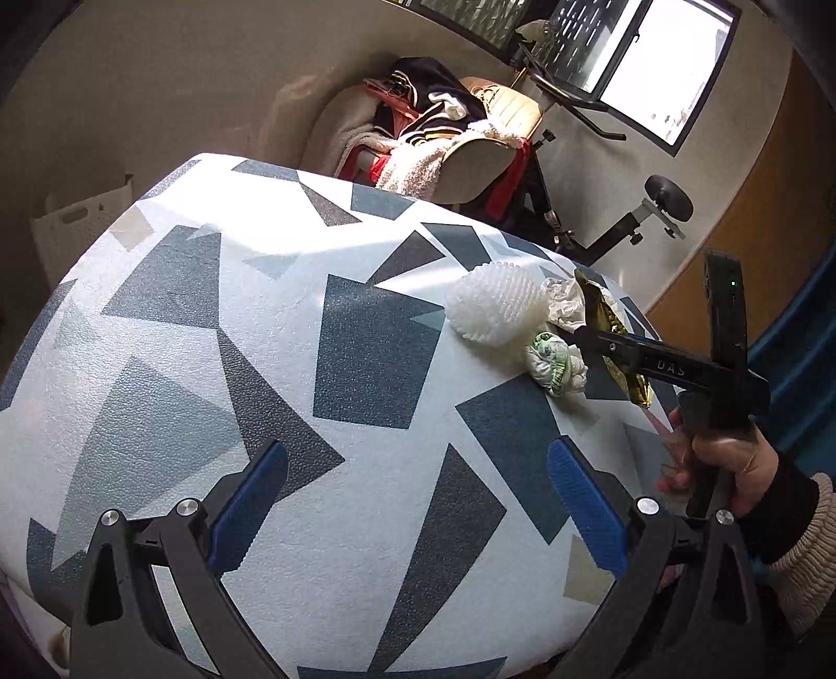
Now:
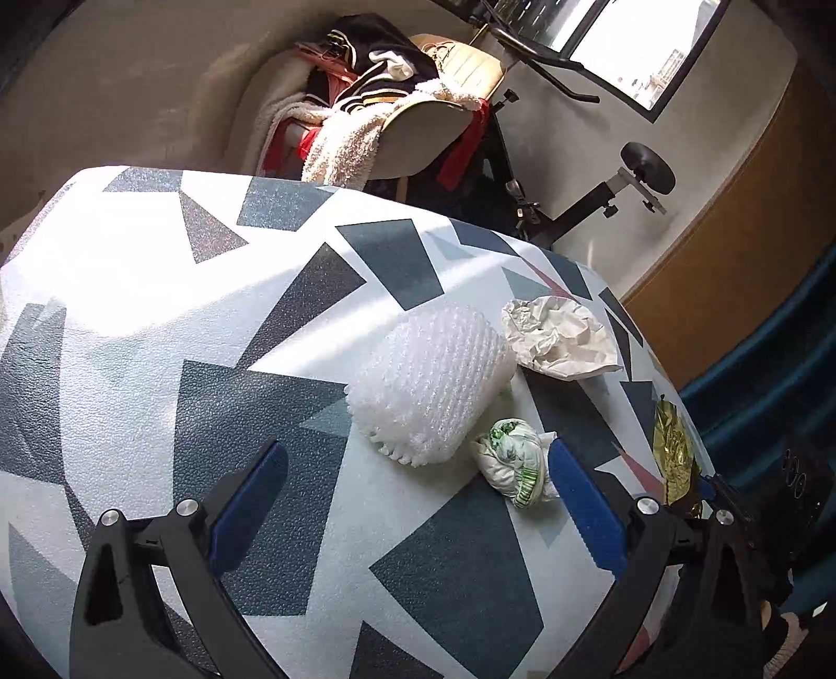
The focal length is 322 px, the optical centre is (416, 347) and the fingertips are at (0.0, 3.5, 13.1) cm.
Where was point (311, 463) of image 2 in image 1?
[418, 339]
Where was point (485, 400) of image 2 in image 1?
[530, 316]
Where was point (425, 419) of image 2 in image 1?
[495, 308]
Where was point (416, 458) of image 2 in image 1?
[489, 335]
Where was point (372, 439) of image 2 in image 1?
[458, 329]
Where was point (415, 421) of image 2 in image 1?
[490, 308]
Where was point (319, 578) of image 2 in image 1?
[420, 406]
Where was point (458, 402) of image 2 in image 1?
[514, 307]
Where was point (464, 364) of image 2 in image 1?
[517, 290]
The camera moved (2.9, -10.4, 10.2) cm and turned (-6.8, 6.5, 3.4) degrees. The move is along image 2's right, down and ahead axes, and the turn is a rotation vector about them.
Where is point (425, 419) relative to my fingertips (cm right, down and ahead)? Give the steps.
Same point in image 1: (495, 308)
Lens distortion: small
With the camera's turn undone = (495, 308) rotated by (6.8, -6.5, -3.4) degrees = (455, 266)
Shift in y = 266 - 419 = -153 px
Pixels from centre = 266 - 347 = -81 px
Depth = (focal length · move down - pixels from centre · move ahead) / shift = (322 · (-10.4) - (-81) · 10.2) / (-153) = (-3348.8 - (-826.2)) / (-153) = -2522.6 / (-153) = 16.5 cm
Right of the camera = (x - centre x) · depth / focal length = (425 - 416) · 16.5 / 322 = 0.5 cm
Down from the camera = (y - centre y) · depth / focal length = (419 - 347) · 16.5 / 322 = 3.7 cm
Offset = (right, down, depth) - fingertips = (0.5, 3.7, 16.5) - (0.0, 3.5, 13.1) = (0.5, 0.2, 3.4) cm
Between the fingers? no
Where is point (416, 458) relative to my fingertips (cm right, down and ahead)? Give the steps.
Same point in image 1: (489, 335)
Lens distortion: small
With the camera's turn undone = (489, 335) rotated by (6.8, -6.5, -3.4) degrees = (450, 294)
Shift in y = 294 - 458 = -164 px
Pixels from centre = 294 - 347 = -53 px
Depth = (focal length · move down - pixels from centre · move ahead) / shift = (322 · (-10.4) - (-53) · 10.2) / (-164) = (-3348.8 - (-540.6)) / (-164) = -2808.2 / (-164) = 17.1 cm
Right of the camera ≈ 0.0 cm
Down from the camera ≈ 6.2 cm
Offset = (right, down, depth) - fingertips = (0.0, 6.2, 17.1) - (0.0, 3.5, 13.1) = (0.0, 2.7, 4.0) cm
Between the fingers? no
